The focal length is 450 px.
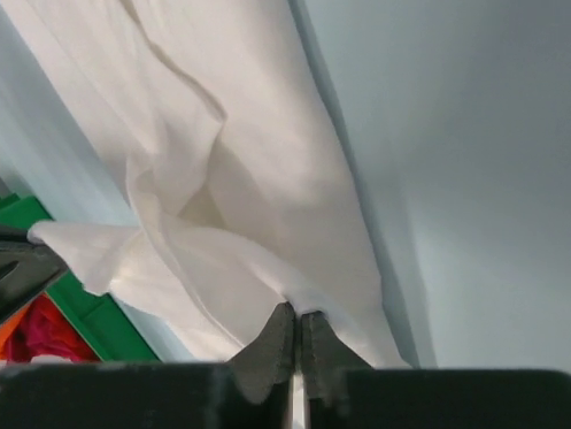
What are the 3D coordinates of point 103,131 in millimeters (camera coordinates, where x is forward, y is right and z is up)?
(288, -114, 52)

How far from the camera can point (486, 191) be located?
135 millimetres

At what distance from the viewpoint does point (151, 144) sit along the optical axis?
0.229 m

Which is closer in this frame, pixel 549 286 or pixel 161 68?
pixel 549 286

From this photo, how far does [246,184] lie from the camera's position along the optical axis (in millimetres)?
200

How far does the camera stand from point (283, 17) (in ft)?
0.467

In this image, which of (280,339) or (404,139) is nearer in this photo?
(280,339)

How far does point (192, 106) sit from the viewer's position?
0.192 metres

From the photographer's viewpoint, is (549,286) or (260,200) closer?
(549,286)

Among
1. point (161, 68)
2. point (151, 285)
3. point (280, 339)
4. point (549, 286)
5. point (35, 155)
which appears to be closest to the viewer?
point (280, 339)

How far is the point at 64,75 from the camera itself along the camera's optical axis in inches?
11.09

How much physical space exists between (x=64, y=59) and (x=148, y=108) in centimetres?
9.0

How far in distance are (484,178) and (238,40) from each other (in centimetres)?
9.2

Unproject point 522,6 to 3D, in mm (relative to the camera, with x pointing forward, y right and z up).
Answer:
(102, 55, 48)

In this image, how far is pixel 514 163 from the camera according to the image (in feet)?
0.408

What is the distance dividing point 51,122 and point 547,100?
1.221 feet

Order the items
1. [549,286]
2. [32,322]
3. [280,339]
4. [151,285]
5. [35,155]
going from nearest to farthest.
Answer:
[280,339] < [549,286] < [151,285] < [35,155] < [32,322]

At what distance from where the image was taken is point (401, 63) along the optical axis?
0.129m

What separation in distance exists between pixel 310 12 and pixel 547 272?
0.359 ft

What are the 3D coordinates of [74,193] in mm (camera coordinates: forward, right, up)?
(456, -211, 20)

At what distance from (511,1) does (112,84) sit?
0.189m

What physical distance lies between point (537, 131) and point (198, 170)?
0.144 m

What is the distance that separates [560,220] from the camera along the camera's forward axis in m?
0.124
